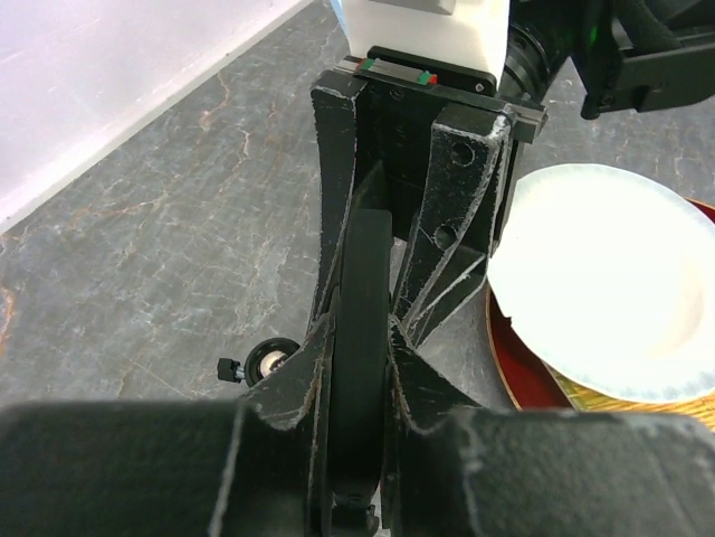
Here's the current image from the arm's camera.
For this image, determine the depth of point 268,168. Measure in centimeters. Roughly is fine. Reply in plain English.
Looking through the camera, point 268,168 is about 47cm away.
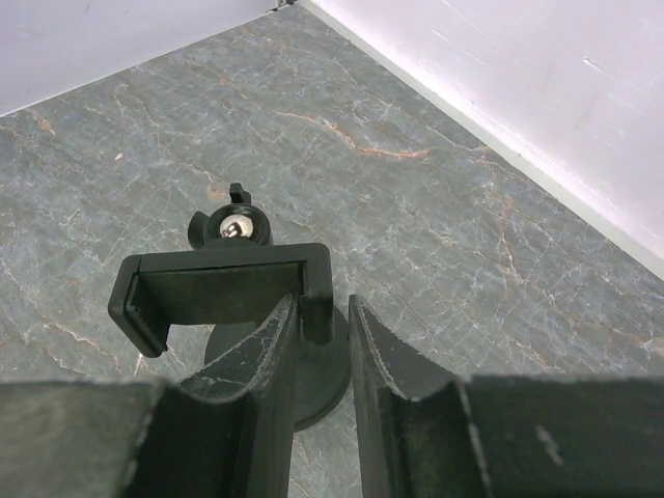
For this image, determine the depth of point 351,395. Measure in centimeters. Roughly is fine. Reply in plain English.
Looking through the camera, point 351,395 is about 30cm away.
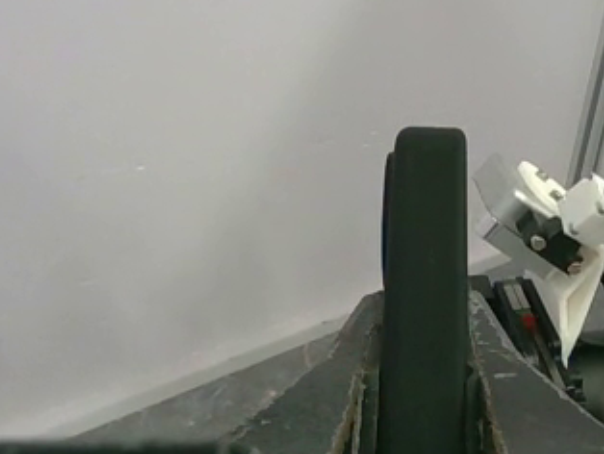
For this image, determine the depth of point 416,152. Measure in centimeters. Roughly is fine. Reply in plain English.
Looking through the camera, point 416,152 is about 12cm away.
